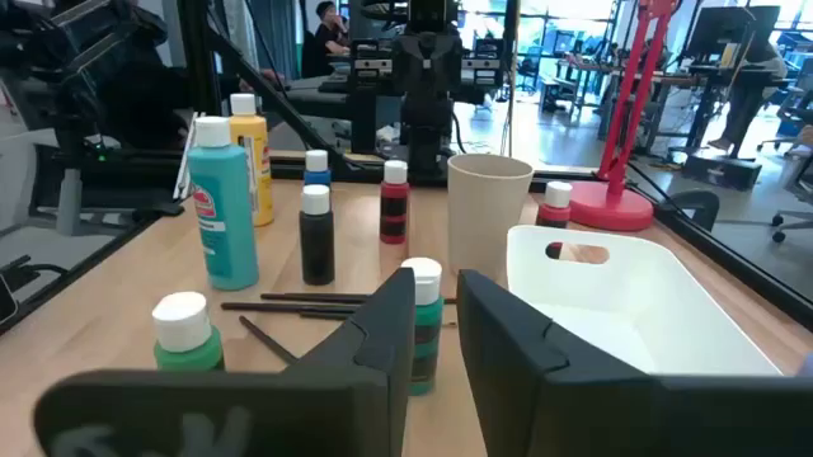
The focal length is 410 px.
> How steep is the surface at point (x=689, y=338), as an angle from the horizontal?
approximately 88°
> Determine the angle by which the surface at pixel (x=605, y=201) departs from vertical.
approximately 87°
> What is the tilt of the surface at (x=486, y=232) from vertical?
approximately 7°
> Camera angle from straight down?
approximately 64°
